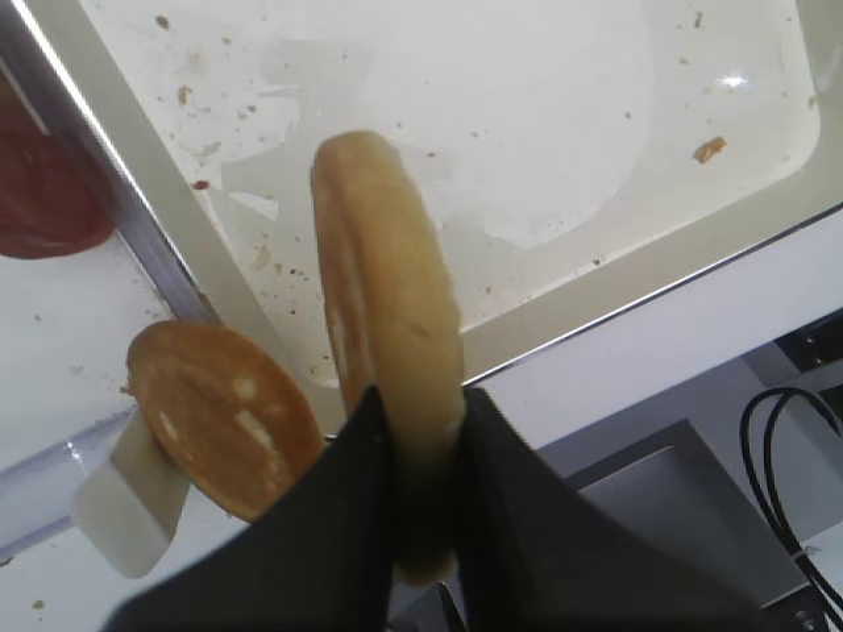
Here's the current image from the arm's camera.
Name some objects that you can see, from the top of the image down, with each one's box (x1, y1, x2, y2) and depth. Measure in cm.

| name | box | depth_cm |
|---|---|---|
| white tray | [29, 0, 843, 429] | 25.0 |
| red round object | [0, 76, 115, 259] | 18.5 |
| round brown bread | [311, 132, 465, 582] | 9.5 |
| round brown bread | [126, 321, 325, 521] | 20.3 |

